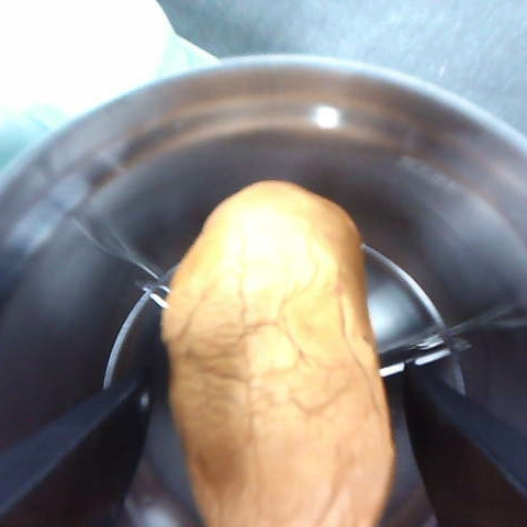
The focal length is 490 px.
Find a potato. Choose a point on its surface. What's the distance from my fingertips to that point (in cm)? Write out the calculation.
Where the fingertips would meet: pixel (280, 380), depth ~ 12.3 cm
Potato: pixel (279, 403), depth ~ 9.8 cm
Ahead = object depth - fingertip depth = 9.8 - 12.3 = -2.5 cm
Right of the fingertips ~ 0.0 cm
Down from the fingertips ~ -0.2 cm
Distance = sqrt(ahead**2 + right**2 + down**2) = sqrt((-2.5)**2 + 0.0**2 + (-0.2)**2) = 2.5 cm
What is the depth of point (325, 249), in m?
0.104
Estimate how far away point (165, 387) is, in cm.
15.5
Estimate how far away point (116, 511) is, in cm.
10.2
